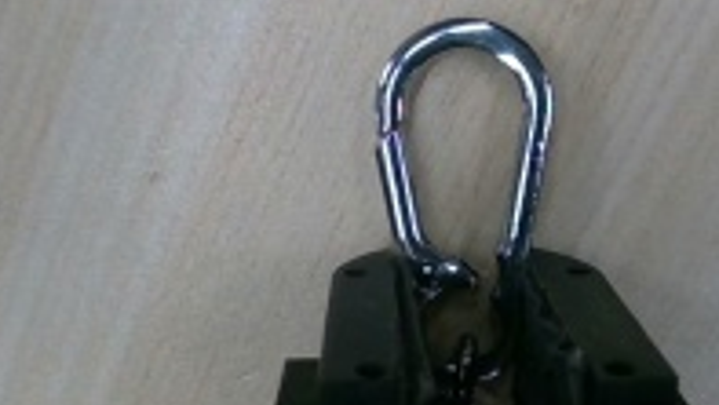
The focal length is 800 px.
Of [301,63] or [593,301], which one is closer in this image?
[593,301]

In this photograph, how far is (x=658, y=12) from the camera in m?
0.10

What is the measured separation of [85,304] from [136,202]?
18 millimetres

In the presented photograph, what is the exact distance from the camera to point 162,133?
0.11 meters

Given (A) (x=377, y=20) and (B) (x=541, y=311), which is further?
(A) (x=377, y=20)

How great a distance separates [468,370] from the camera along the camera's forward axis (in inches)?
3.55

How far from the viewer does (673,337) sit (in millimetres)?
105

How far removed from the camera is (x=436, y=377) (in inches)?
3.59

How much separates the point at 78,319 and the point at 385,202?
0.163 ft

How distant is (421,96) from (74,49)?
0.05 meters

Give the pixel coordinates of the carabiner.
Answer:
[465, 140]

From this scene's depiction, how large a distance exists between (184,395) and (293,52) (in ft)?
0.17

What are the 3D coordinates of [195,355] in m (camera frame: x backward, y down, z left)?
(-0.117, 0.023, 0.024)

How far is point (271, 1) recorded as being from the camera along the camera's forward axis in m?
0.10

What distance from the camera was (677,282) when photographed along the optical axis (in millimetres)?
104

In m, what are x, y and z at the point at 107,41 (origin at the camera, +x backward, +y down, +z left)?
(-0.109, -0.021, 0.033)

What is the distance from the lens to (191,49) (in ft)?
0.35
